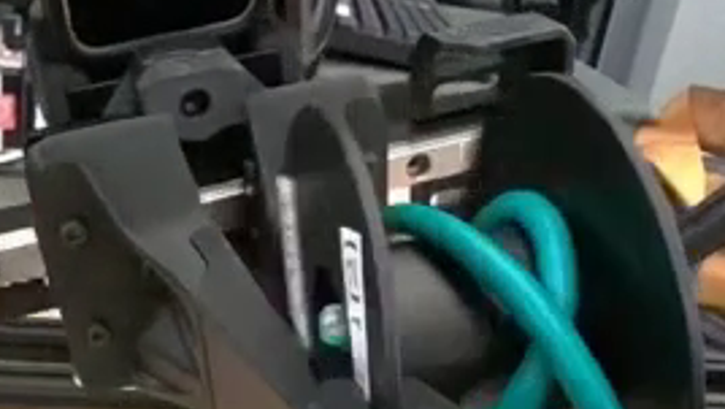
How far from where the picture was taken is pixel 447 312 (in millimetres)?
152

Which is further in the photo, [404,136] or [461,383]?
[404,136]

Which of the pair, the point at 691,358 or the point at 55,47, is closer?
the point at 691,358

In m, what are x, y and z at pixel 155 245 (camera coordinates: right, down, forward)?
(-0.038, 0.007, 0.157)

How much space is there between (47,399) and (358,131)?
0.325 metres

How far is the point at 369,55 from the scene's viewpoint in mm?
831

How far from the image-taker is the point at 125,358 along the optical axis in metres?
0.180

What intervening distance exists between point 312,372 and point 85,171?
0.198 feet

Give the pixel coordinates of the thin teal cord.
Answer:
(536, 302)

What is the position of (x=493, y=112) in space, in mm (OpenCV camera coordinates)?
(30, -21, 214)

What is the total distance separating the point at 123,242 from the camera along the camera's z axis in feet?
0.522

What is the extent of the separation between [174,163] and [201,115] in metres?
0.021

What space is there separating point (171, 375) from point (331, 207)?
0.065m

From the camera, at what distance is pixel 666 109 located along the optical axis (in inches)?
60.94

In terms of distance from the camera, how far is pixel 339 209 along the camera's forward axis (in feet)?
0.401

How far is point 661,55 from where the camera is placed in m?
1.551

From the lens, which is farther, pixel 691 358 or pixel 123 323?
pixel 123 323

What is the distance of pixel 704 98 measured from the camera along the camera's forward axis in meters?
1.522
